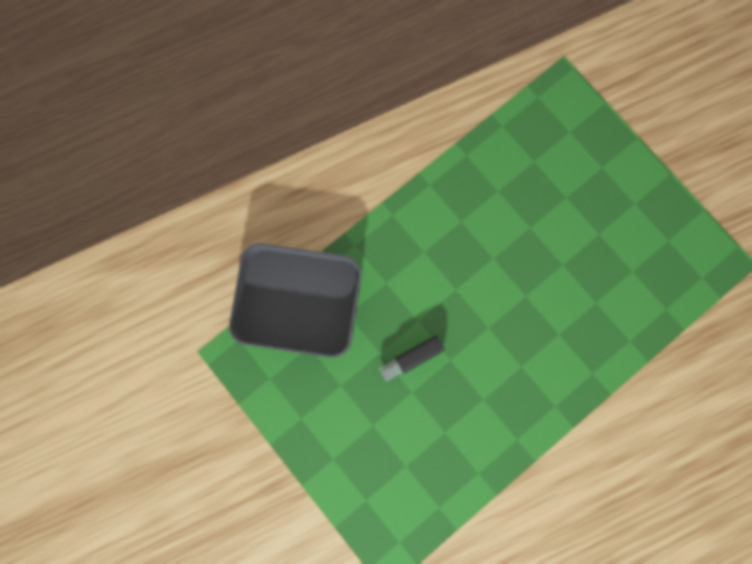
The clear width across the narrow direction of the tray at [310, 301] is 0.08 m.
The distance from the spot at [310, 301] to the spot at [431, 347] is 0.11 m.
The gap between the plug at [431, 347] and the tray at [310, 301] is 0.03 m.
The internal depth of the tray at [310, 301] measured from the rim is 0.02 m.
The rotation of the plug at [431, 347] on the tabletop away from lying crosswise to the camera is 29°.
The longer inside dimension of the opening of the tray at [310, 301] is 0.09 m.
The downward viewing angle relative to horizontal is 83°.
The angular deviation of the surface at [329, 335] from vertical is 90°.
